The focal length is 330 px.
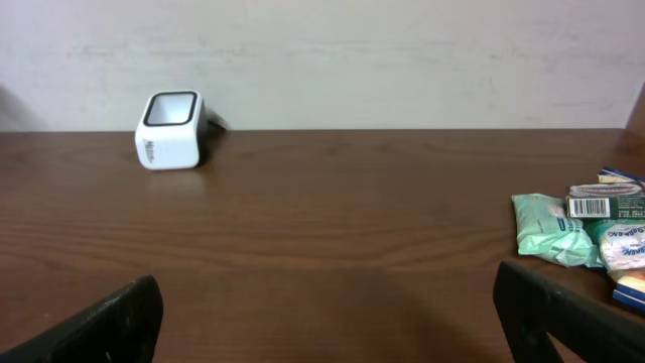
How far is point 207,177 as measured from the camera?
0.471 metres

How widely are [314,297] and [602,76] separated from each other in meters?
0.599

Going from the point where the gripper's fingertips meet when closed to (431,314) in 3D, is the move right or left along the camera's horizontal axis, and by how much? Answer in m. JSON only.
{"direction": "right", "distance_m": 0.096}

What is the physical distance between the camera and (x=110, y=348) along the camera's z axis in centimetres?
6.9

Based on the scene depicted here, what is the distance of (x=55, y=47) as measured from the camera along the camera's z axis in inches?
20.80

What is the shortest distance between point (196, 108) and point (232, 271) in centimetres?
26.8

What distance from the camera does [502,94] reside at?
55.7 cm

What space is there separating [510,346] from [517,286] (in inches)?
0.61

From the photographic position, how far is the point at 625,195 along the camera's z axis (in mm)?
316

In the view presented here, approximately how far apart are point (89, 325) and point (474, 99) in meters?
0.611

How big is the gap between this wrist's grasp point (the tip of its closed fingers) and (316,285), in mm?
220

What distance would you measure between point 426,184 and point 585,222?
0.177 m

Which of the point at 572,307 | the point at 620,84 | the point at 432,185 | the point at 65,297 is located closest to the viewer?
the point at 572,307

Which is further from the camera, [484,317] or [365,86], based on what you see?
[365,86]

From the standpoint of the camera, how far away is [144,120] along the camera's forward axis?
0.462 meters

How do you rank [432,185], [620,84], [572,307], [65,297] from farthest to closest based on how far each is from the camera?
1. [620,84]
2. [432,185]
3. [65,297]
4. [572,307]

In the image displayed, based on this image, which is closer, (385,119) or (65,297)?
(65,297)

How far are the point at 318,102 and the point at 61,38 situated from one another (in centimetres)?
42.6

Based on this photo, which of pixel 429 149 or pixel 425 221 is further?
pixel 429 149

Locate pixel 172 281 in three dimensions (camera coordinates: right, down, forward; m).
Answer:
(-0.140, 0.097, 0.311)

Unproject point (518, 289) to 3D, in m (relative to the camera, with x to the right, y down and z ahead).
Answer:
(0.051, 0.028, 0.082)

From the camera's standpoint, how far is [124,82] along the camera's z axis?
552mm

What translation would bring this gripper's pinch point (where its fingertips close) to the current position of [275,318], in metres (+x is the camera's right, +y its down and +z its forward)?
(-0.037, 0.082, 0.182)

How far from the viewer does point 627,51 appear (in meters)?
0.514

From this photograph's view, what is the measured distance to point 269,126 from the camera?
0.587m

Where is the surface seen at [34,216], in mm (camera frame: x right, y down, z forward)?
(-347, 44, 394)

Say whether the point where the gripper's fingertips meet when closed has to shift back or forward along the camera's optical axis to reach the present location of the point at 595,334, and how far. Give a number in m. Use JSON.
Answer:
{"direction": "back", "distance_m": 0.034}
